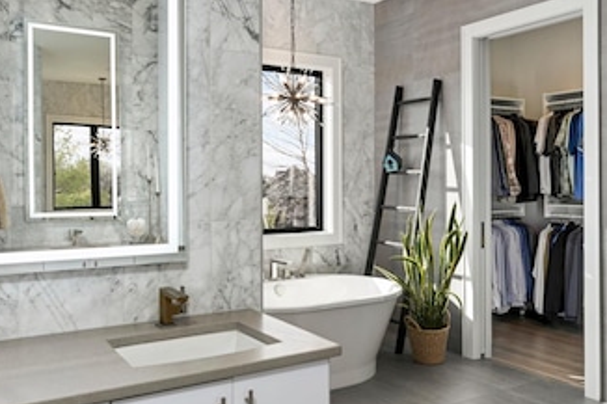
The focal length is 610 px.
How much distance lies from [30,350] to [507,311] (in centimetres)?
474

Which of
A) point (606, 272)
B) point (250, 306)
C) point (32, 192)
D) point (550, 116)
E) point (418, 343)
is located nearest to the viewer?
point (32, 192)

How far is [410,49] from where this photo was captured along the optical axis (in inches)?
188

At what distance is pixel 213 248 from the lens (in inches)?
82.5

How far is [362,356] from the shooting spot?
12.8 ft

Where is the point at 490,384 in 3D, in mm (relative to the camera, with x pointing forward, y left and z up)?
(3882, -1186, -1152)

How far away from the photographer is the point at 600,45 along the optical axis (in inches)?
136

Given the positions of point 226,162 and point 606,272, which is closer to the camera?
point 226,162

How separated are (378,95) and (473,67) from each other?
1.00 metres

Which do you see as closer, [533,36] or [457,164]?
[457,164]

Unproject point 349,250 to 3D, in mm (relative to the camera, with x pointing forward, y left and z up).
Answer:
(5000, -375, -393)

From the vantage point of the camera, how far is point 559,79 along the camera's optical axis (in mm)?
5717

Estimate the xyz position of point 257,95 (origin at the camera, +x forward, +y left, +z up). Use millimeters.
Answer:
(2188, 165, 387)

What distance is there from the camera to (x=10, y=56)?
1.76 m

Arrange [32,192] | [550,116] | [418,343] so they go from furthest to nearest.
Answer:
[550,116], [418,343], [32,192]

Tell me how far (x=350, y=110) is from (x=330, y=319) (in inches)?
79.2

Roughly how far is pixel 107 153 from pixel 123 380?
81 centimetres

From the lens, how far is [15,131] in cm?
178

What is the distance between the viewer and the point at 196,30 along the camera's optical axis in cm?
205

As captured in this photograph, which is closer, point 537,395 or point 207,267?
point 207,267

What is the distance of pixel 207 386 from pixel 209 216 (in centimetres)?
71

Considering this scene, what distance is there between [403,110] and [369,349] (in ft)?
6.44

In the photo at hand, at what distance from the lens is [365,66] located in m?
5.12
